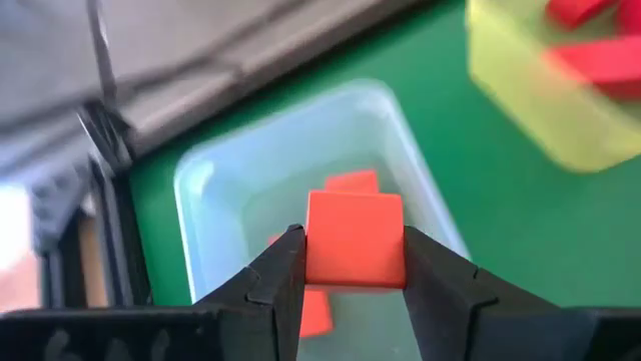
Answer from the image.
Find the true width of the red block near 355,220. Report lengths in cm.
Answer: Around 2.8 cm, I'd say.
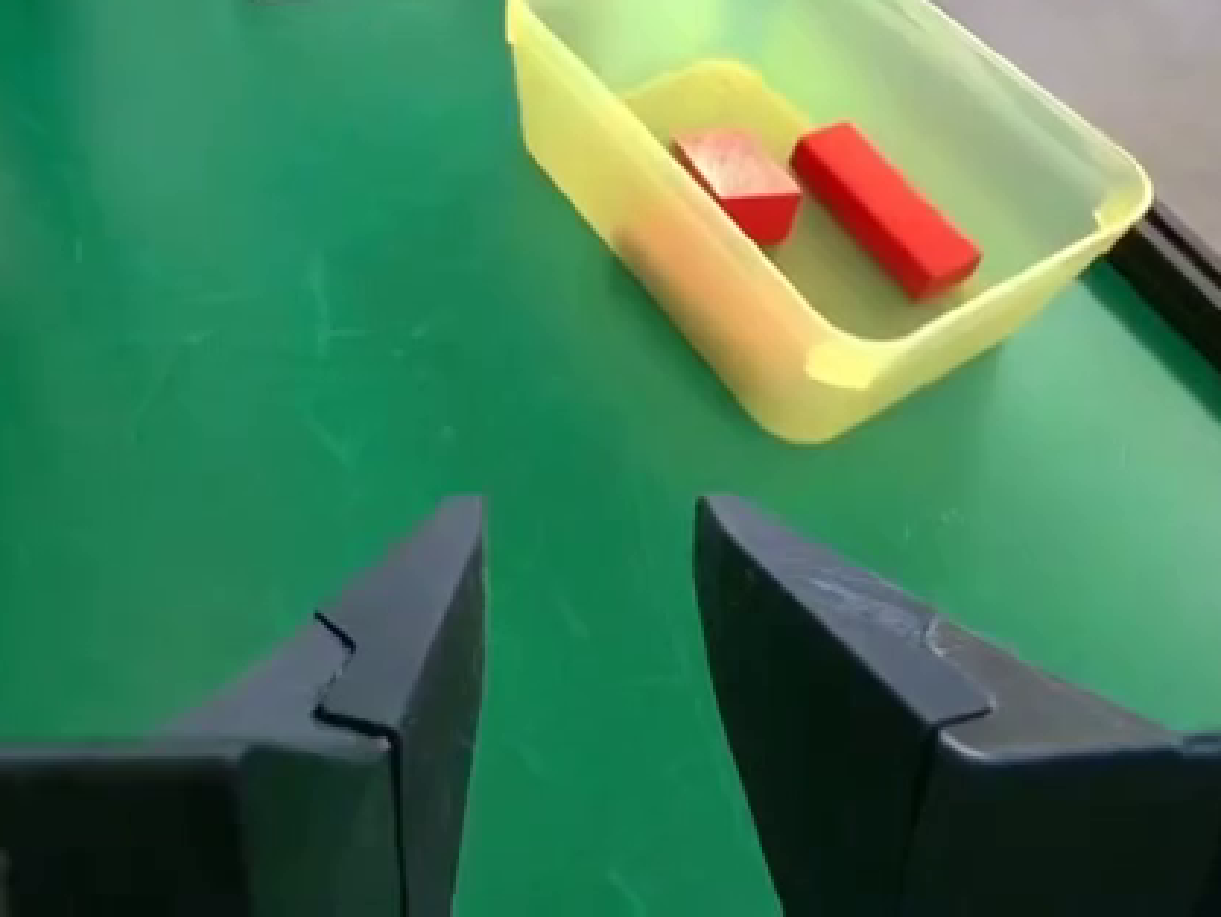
Find the true width of the red bar block near 874,202. Report lengths in cm.
Answer: Around 2.6 cm, I'd say.
